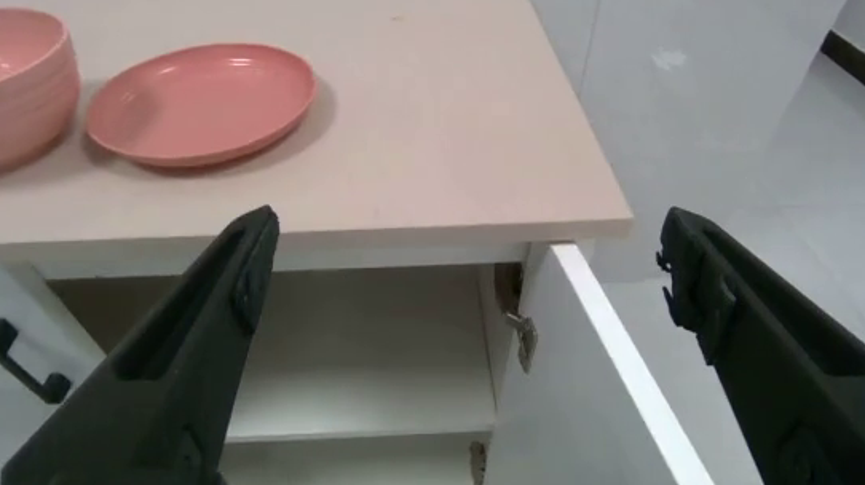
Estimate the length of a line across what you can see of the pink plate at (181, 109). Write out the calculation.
Actual size: about 16.4 cm
Edge pixels: (86, 125), (314, 87)
Apparent size = sqrt((314 - 86)^2 + (125 - 87)^2) = 231 px
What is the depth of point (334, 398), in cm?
61.8
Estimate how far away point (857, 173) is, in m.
1.410
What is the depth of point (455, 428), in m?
0.594
